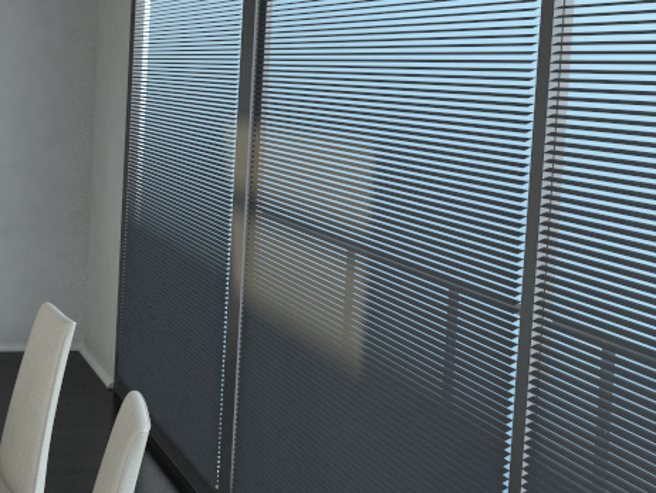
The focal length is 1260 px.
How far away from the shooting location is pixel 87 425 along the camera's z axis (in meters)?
5.86

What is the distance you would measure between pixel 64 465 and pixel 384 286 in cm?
232

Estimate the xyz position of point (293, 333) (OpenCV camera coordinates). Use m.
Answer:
(-0.11, 0.27, 4.05)

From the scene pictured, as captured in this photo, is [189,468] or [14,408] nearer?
[14,408]

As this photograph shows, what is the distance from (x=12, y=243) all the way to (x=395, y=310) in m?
4.31

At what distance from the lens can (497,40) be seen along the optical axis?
290 cm

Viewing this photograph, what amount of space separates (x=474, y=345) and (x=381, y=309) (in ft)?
1.73

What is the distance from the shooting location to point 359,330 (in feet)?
11.8

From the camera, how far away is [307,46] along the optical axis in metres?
4.03

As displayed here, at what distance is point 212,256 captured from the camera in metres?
4.94

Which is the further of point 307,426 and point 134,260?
point 134,260

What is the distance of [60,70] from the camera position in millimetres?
7113

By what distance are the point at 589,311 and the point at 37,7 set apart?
5.20m

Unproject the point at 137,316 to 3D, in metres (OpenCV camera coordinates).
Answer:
(-0.92, 0.34, 6.06)

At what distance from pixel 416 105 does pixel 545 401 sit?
0.89 m

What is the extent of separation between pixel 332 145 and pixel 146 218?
7.52 feet

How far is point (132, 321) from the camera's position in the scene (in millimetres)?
6173

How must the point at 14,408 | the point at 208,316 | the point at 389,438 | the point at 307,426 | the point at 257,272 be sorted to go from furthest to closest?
the point at 208,316, the point at 257,272, the point at 307,426, the point at 14,408, the point at 389,438

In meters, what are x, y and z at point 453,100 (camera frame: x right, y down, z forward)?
(0.30, -0.35, 3.04)

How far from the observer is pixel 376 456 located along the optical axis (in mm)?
3441

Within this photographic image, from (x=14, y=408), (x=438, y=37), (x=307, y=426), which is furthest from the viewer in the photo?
(x=307, y=426)

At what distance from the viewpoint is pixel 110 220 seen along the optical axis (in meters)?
6.72
